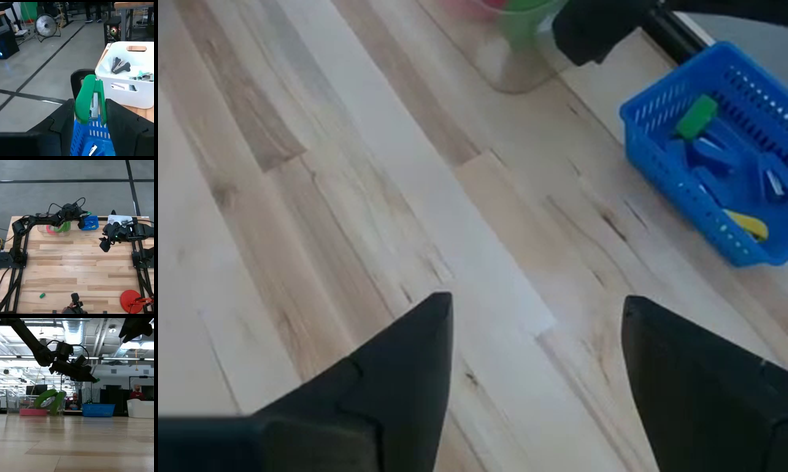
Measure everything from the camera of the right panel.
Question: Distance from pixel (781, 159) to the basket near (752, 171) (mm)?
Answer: 23mm

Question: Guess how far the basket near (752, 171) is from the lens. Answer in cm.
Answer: About 40.0cm from the camera.

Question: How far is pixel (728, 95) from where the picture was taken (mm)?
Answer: 405mm.

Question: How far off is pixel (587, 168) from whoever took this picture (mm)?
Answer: Maybe 417mm.

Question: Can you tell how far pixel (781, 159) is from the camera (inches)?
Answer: 15.6in.

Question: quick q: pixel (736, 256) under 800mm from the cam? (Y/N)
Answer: Y

